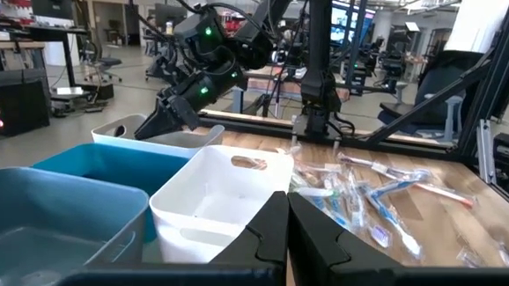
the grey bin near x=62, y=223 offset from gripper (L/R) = Left: 251mm
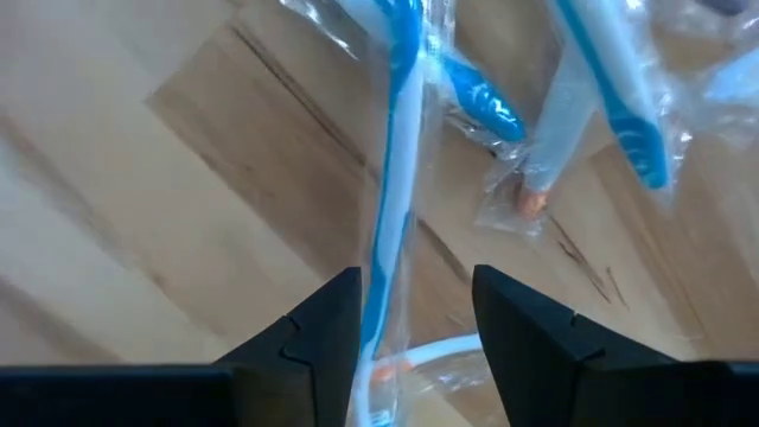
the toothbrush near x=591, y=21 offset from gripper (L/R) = Right: 39mm
